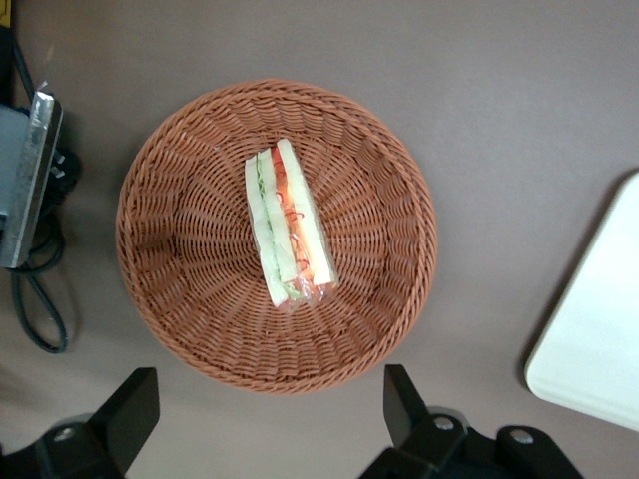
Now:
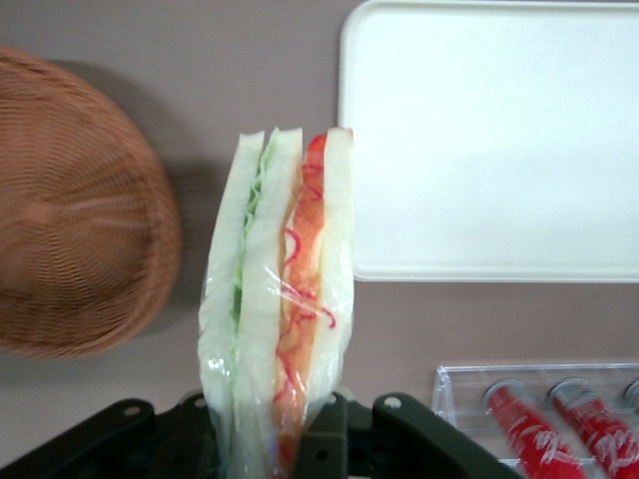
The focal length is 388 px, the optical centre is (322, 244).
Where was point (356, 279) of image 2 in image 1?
[527, 395]
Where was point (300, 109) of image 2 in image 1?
[550, 228]
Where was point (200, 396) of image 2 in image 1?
on the gripper
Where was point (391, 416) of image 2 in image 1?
on the gripper
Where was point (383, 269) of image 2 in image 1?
[557, 395]
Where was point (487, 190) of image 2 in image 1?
out of view
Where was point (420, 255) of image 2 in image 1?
[597, 393]
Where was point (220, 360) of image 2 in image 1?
moved
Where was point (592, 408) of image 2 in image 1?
out of view
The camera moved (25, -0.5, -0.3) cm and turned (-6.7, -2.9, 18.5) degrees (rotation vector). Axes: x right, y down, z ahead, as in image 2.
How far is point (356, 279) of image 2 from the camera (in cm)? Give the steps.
Same point in image 1: (527, 395)
Lens distortion: small
Corrected for the turn = (527, 395) rotated by (6.7, 2.9, -18.5) degrees = (577, 274)
Parallax in x = 577 − 356 = 221 px
Pixels from centre = 577 − 322 = 255 px
Depth = (focal length × move right − pixels from centre × move ahead) / parallax = (388 × 25 − 255 × (-0.3)) / 221 = (9700 − (-76.5)) / 221 = 9776.5 / 221 = 44.2 cm
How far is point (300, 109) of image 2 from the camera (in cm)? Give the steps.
Same point in image 1: (550, 228)
Lens distortion: small
Corrected for the turn = (550, 228) rotated by (6.7, 2.9, -18.5) degrees = (557, 102)
Parallax in x = 557 − 300 = 257 px
Pixels from centre = 557 − 322 = 235 px
Depth = (focal length × move right − pixels from centre × move ahead) / parallax = (388 × 25 − 235 × (-0.3)) / 257 = (9700 − (-70.5)) / 257 = 9770.5 / 257 = 38.0 cm
